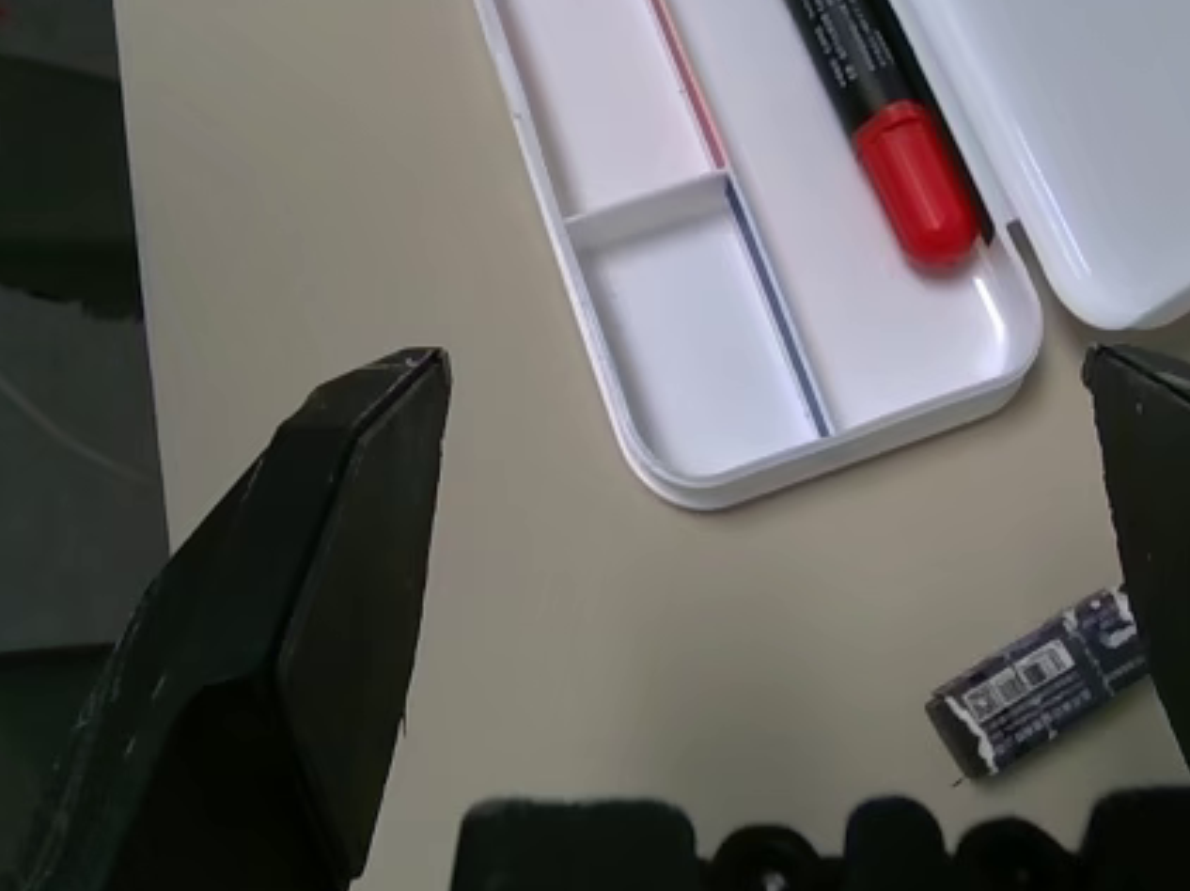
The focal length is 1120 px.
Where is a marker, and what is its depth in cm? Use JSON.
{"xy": [903, 153], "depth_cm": 23.0}
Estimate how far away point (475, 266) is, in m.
0.239
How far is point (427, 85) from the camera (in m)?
0.255
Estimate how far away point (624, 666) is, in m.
0.211
